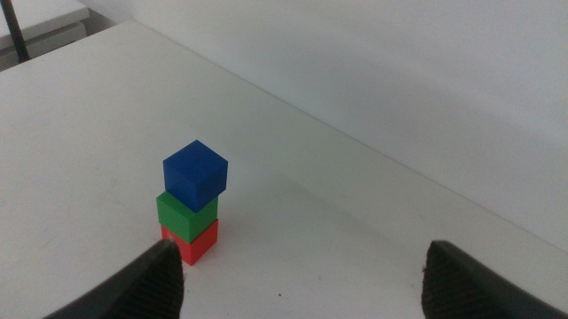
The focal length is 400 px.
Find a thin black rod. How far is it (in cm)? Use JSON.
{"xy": [14, 26], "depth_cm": 76.9}
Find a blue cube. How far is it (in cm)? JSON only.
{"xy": [196, 167], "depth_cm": 44.1}
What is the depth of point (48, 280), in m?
0.470
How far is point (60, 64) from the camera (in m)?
0.753
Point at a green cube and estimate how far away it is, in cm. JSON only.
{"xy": [186, 222], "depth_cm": 45.4}
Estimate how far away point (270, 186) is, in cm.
63.3
